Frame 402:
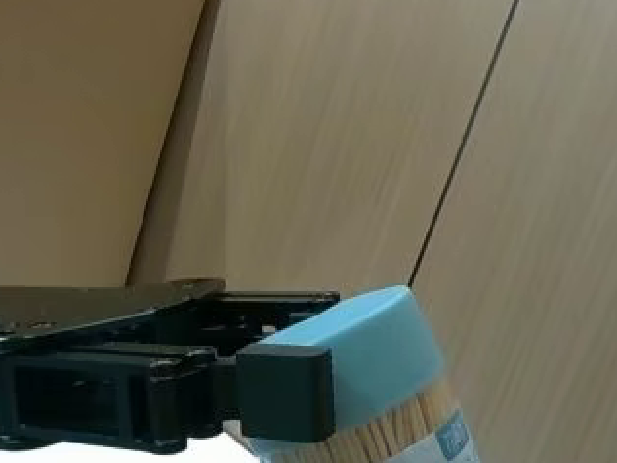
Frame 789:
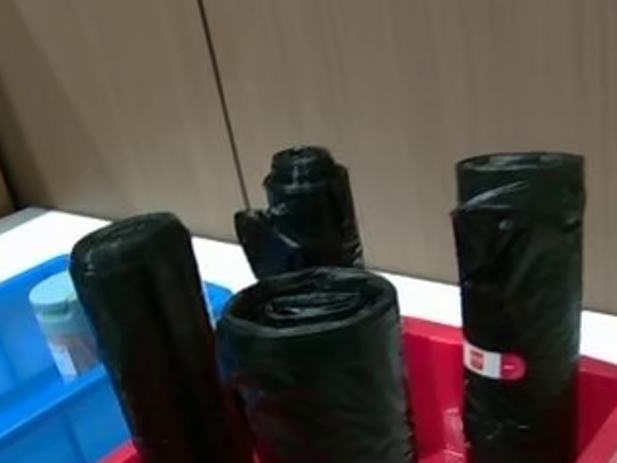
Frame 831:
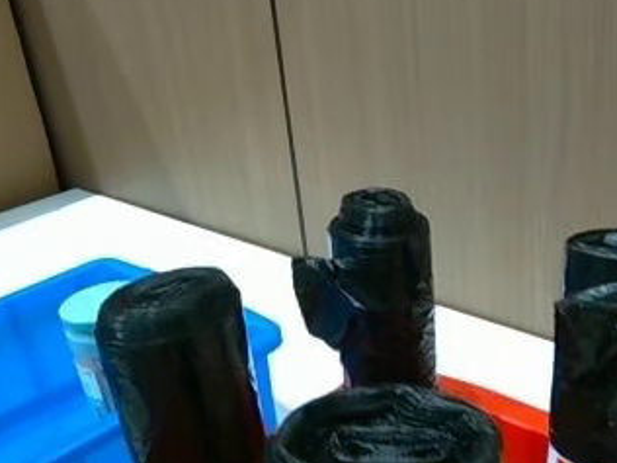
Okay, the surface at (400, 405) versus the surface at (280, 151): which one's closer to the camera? the surface at (400, 405)
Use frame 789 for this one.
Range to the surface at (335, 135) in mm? approx. 573 mm
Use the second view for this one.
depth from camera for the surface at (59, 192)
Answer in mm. approx. 864 mm
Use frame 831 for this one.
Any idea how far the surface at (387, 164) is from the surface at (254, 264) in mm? approx. 162 mm
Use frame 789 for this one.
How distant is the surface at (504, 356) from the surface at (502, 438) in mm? approx. 35 mm
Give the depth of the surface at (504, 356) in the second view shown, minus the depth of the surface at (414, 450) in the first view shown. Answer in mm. 122 mm
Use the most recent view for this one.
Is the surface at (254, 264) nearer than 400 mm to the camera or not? no
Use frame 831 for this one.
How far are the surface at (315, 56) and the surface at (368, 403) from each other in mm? approx. 414 mm
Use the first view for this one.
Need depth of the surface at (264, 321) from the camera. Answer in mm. approx. 211 mm
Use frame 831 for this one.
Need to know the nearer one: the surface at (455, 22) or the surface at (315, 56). the surface at (455, 22)
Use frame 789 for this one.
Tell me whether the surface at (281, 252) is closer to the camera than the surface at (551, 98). yes
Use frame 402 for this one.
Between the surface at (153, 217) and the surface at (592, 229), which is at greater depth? the surface at (153, 217)
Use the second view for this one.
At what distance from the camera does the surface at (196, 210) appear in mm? approx. 717 mm
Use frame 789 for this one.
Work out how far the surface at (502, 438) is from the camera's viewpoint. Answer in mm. approx. 285 mm
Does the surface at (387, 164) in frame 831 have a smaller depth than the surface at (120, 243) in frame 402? yes
